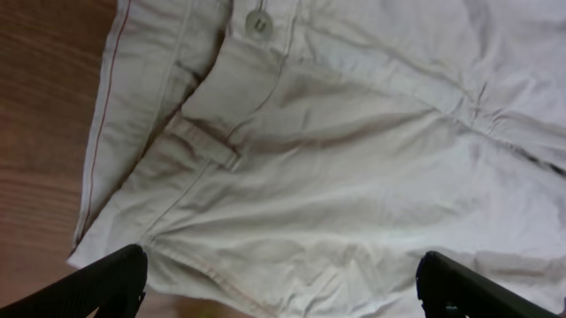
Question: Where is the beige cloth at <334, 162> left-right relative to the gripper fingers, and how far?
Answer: For the beige cloth at <334, 162>: 4.3 centimeters right.

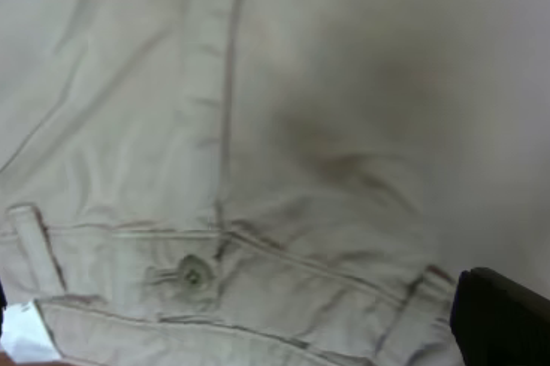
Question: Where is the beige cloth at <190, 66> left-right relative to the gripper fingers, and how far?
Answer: For the beige cloth at <190, 66>: 1.8 centimeters left.

